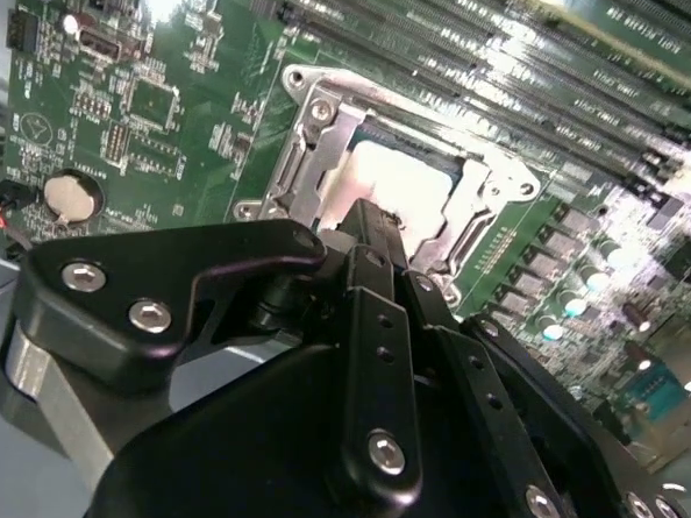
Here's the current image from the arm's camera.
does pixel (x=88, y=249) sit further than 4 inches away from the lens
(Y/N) N
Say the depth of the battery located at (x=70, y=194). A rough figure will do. ~7 inches
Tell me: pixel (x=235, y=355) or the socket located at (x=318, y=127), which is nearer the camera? the socket located at (x=318, y=127)
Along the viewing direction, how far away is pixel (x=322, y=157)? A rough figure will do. ~7 inches
